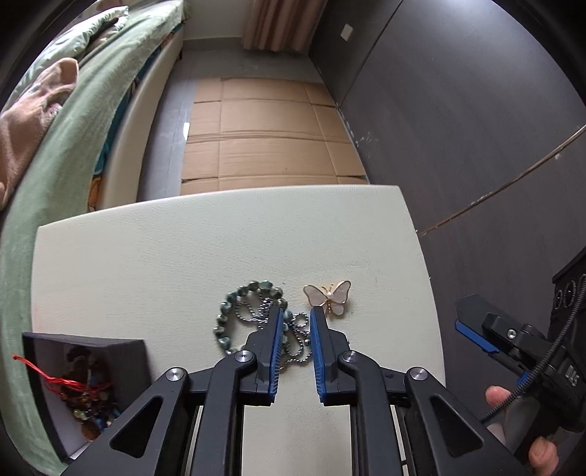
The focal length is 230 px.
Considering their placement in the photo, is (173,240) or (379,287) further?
(379,287)

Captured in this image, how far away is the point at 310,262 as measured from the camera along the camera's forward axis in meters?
0.19

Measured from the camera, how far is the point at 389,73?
1.795 ft

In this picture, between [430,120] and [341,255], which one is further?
[430,120]

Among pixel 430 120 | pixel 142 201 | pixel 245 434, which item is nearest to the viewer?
pixel 245 434

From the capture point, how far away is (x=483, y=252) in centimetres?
39.4

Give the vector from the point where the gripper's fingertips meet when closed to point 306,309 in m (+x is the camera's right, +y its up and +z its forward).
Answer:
(0.009, -0.010, 0.046)

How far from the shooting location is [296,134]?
798mm

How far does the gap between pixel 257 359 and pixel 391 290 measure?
0.16 metres

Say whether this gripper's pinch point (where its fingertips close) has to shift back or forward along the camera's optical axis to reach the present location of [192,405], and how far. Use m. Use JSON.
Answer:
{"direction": "back", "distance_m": 0.067}

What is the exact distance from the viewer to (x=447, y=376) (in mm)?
489

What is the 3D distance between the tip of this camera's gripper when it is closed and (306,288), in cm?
4.5

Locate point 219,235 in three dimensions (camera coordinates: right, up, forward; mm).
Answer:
(-61, 15, 177)

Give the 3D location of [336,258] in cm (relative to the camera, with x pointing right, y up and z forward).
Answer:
(3.6, -0.4, 19.5)

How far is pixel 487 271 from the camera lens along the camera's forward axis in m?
0.39

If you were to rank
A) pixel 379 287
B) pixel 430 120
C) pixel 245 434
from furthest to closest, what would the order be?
1. pixel 430 120
2. pixel 379 287
3. pixel 245 434

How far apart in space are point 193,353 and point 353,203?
0.647 ft

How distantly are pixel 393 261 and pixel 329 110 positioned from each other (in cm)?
98.3

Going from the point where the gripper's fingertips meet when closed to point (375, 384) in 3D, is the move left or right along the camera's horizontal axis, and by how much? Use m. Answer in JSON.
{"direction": "right", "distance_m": 0.028}

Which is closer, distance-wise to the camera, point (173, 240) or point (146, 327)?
point (146, 327)

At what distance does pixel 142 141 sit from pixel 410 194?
83.0 cm

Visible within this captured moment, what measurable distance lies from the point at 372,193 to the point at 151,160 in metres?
0.76

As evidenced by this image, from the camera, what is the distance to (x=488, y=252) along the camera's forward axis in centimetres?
38.3

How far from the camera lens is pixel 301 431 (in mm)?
145

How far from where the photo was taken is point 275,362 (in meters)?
0.08

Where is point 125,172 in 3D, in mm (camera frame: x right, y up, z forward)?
(-399, 193, 395)

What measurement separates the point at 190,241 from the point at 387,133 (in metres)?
0.75
